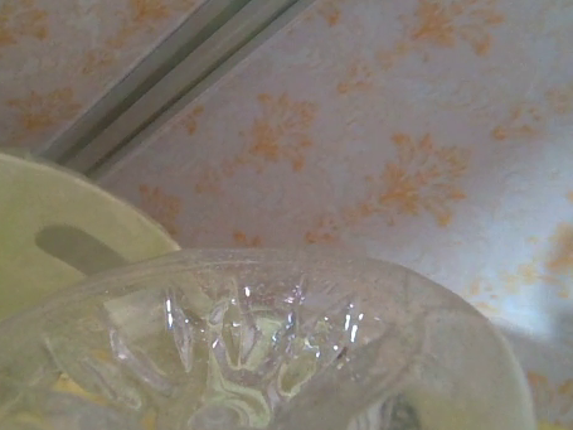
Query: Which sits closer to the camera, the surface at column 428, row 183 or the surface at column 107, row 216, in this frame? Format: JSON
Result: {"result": "surface at column 107, row 216"}
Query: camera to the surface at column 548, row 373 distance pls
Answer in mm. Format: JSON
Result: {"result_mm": 257}
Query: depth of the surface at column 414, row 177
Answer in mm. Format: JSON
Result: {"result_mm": 288}
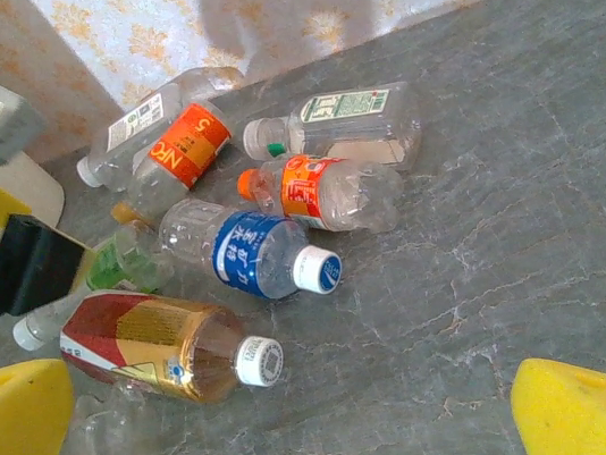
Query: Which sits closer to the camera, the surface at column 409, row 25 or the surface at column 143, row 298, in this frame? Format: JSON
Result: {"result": "surface at column 143, row 298"}
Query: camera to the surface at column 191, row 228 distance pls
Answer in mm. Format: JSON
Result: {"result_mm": 358}
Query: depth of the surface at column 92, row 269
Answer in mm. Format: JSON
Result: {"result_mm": 394}
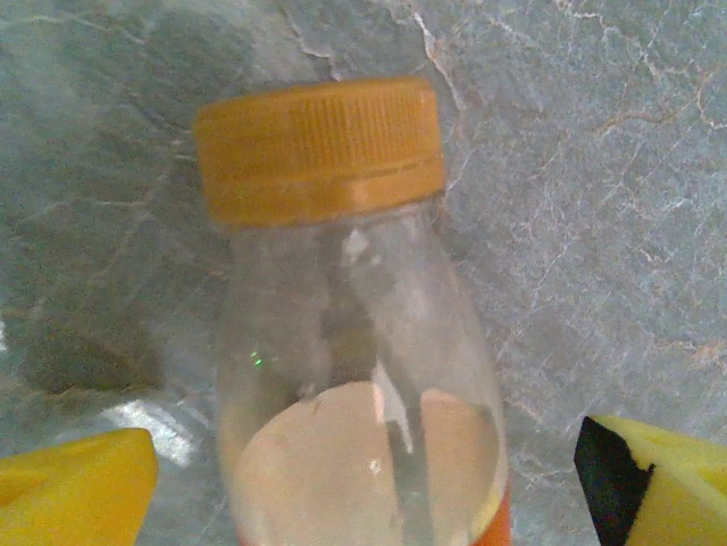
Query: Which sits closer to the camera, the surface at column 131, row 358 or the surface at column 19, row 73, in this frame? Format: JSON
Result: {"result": "surface at column 19, row 73"}
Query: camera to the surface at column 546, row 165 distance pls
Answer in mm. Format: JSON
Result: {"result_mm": 121}
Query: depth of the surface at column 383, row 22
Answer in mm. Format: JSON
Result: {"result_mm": 92}
